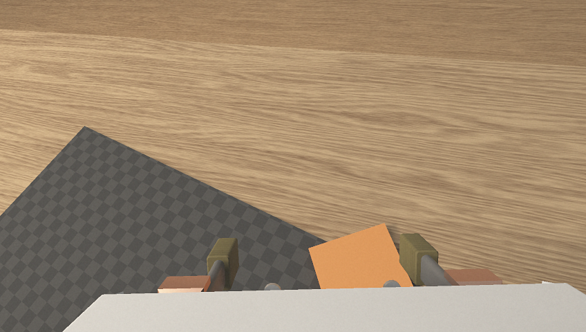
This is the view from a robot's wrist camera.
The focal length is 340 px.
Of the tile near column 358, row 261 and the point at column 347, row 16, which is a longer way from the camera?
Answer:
point at column 347, row 16
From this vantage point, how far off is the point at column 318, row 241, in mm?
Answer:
286
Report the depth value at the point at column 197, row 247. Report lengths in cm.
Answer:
30.3
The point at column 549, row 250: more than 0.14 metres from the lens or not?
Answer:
Yep.
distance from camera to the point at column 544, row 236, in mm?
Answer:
259
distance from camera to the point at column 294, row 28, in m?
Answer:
1.532
